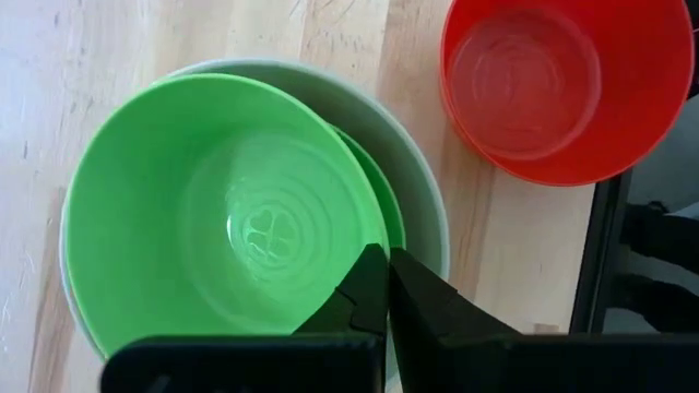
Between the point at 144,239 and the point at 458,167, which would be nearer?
the point at 144,239

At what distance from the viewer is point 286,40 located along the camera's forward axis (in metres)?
0.200

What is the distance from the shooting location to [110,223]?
0.128 meters

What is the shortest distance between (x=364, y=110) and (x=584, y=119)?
0.484ft

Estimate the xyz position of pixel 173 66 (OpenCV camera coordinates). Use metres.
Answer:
(-0.102, -0.076, 0.199)

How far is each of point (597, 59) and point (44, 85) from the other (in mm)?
315

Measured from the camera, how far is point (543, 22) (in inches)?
8.05

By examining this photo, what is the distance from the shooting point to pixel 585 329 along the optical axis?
0.708 ft

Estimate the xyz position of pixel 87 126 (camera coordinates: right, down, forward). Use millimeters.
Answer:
(-150, -42, 198)

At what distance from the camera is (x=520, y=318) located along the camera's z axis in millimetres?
215

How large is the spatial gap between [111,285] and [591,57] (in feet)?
0.868

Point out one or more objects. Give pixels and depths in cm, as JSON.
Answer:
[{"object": "white bowl", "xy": [421, 197], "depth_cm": 14.7}]

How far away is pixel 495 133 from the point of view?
0.207 metres

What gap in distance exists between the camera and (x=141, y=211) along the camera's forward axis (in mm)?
134

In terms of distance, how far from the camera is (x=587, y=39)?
202 mm

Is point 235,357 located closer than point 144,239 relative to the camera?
Yes

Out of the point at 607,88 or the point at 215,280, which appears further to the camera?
the point at 607,88

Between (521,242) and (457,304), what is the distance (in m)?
0.165
